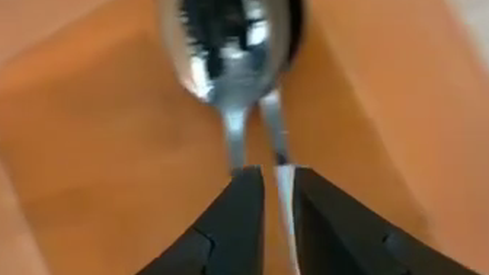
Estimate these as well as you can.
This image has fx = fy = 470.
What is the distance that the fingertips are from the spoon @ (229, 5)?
Approximately 44 mm.

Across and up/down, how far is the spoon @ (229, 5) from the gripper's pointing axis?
12 mm left and 39 mm up.

